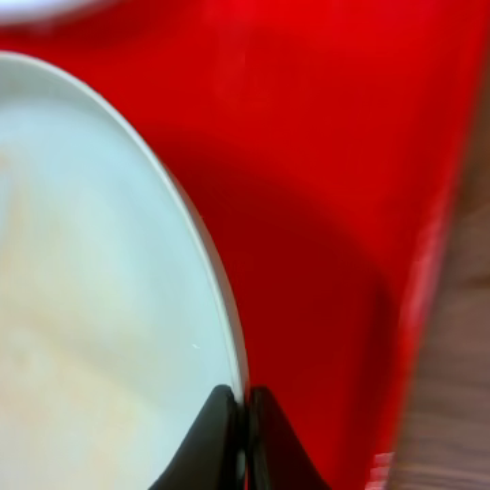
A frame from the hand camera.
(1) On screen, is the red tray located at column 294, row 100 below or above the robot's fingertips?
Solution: above
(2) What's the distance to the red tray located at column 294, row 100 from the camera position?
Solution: roughly 17.0 centimetres
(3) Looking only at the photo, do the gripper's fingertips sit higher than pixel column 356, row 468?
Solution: yes
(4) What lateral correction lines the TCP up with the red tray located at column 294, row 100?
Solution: right by 2.0 centimetres
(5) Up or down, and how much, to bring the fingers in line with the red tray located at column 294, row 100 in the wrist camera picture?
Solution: up by 5.1 centimetres
